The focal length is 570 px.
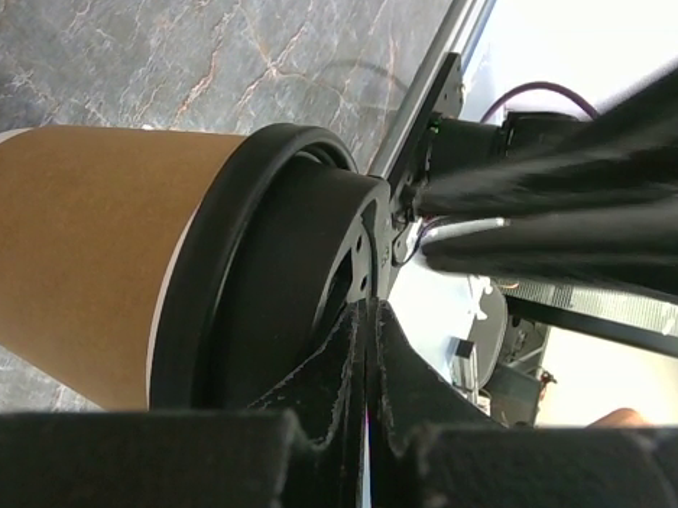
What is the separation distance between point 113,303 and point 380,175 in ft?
1.125

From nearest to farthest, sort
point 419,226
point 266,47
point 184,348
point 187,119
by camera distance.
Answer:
1. point 184,348
2. point 187,119
3. point 266,47
4. point 419,226

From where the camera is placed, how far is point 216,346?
102mm

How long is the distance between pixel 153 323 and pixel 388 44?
334 millimetres

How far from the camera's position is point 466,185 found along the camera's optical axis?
4.04 inches

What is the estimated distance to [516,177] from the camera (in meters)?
0.096

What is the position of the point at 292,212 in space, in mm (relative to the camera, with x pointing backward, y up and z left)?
(-109, 8, 9)

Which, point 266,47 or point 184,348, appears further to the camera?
point 266,47

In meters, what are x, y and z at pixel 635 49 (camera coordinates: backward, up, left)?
(-0.665, 0.251, -0.364)

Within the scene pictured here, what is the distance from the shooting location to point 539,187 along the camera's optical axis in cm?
9.6

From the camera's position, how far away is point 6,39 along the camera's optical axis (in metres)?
0.157

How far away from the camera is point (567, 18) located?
673 mm

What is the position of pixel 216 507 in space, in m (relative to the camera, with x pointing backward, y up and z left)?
(-0.032, -0.014, 0.007)

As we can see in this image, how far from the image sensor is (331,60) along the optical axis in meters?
0.323

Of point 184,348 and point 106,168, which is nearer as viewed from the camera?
point 184,348

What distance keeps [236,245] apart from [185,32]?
0.484 feet

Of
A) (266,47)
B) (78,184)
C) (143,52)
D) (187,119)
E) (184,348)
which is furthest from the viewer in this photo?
(266,47)

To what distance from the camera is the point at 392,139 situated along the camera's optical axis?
17.46 inches

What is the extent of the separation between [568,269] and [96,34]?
6.37 inches

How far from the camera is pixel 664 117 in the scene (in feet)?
0.270

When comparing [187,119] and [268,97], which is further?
[268,97]

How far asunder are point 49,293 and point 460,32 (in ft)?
1.656
